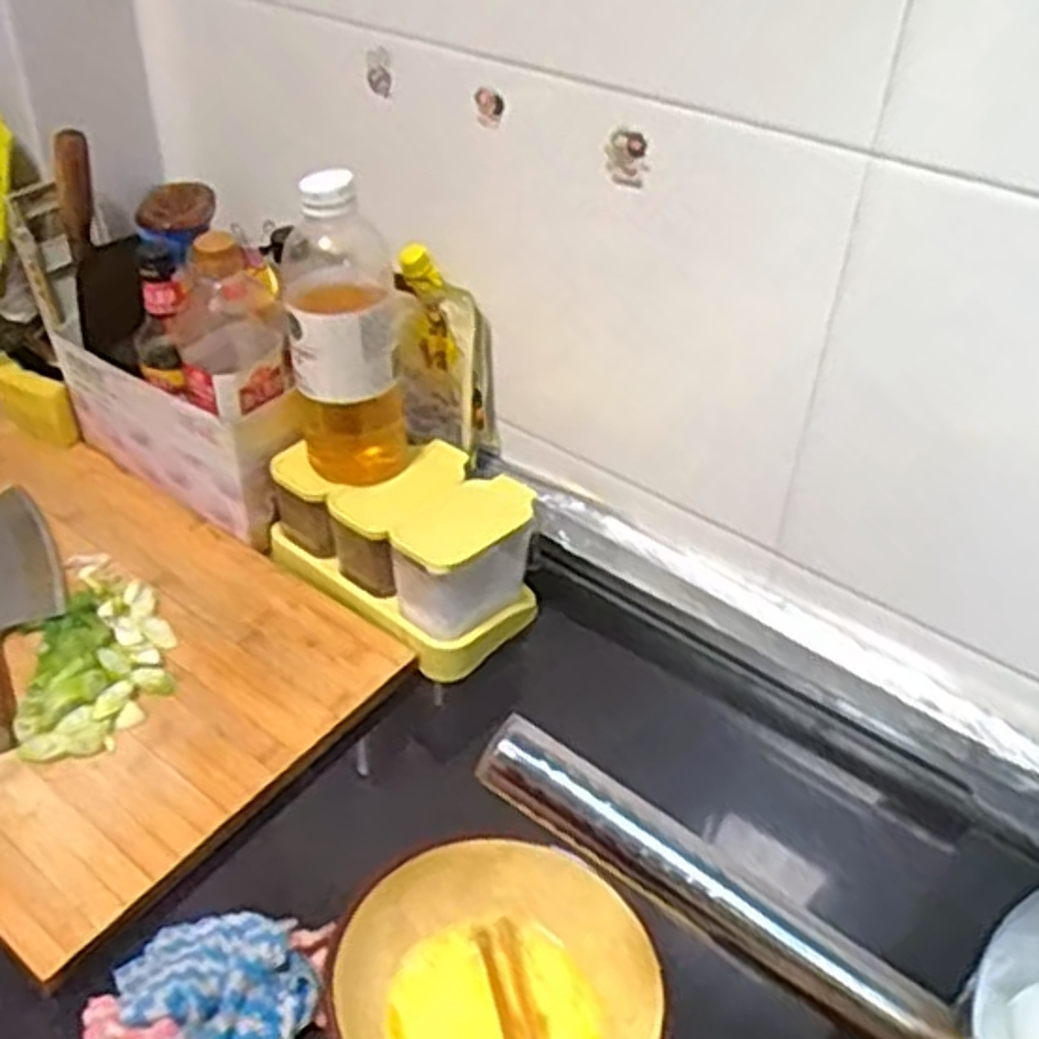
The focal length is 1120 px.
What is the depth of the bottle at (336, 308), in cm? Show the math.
Edge pixels: (324, 169), (365, 487)
Real size ≈ 24.1 cm
Size in the image = √((365 − 324)² + (487 − 169)²) = 321 px
Depth = focal length × real size / size in the image = 1120 × 24.1 / 321 = 84.1 cm
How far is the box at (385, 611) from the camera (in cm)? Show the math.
Edge pixels: (293, 444), (528, 626)
Real size ≈ 23.4 cm
Size in the image = √((528 − 293)² + (626 − 444)²) = 297 px
Depth = focal length × real size / size in the image = 1120 × 23.4 / 297 = 88.2 cm
